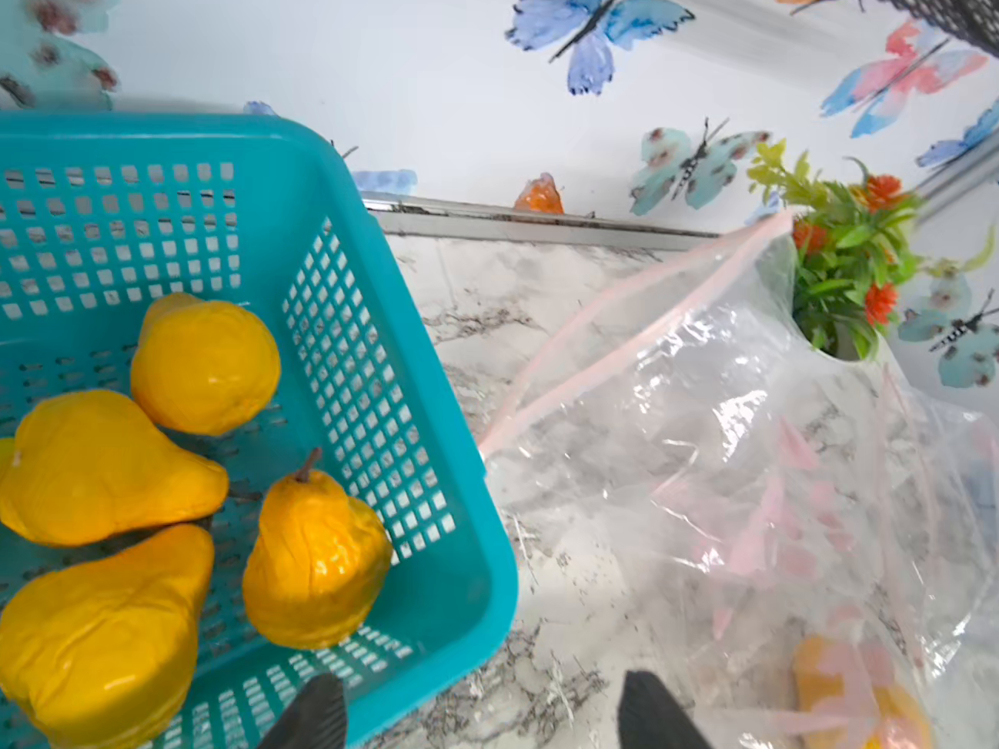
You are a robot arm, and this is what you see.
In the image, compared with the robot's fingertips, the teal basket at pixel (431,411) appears higher.
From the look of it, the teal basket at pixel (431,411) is 233 mm from the camera.
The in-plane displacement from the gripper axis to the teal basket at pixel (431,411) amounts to 19 mm left and 21 mm down.
